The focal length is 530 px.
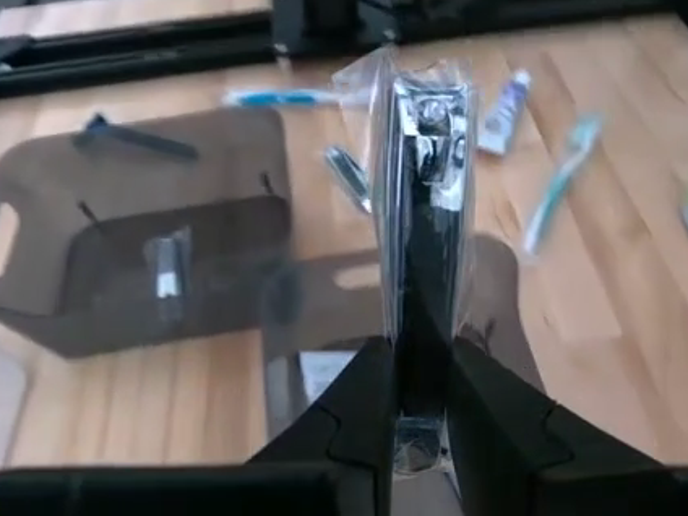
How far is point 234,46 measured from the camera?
0.541 meters

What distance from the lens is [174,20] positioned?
0.574 metres

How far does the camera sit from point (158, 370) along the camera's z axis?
344mm

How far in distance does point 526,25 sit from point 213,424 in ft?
1.581

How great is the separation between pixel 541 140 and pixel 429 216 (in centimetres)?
39.2

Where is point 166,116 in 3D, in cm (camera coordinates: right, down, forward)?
(-16.6, -13.3, 50.6)

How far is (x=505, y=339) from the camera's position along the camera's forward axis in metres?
0.293

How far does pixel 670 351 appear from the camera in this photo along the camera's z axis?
316 millimetres

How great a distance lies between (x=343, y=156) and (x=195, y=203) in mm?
126

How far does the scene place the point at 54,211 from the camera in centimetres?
40.3

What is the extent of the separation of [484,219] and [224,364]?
8.42 inches

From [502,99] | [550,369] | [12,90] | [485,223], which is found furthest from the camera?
[12,90]

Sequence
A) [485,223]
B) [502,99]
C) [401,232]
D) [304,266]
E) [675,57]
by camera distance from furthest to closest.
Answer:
[675,57] → [502,99] → [485,223] → [304,266] → [401,232]

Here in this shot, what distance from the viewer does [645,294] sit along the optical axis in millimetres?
342

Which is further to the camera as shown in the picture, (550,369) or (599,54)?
(599,54)

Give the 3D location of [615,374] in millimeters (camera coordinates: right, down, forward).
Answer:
(168, 71, 311)

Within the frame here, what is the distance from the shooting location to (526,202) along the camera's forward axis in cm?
39.9

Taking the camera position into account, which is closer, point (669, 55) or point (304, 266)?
point (304, 266)

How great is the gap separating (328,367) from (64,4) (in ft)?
1.910

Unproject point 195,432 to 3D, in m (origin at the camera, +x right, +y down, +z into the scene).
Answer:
(-0.088, 0.104, 0.315)

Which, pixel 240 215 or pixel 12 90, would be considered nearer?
pixel 240 215

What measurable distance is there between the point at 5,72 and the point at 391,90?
0.588 m

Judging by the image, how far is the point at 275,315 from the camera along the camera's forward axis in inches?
12.33
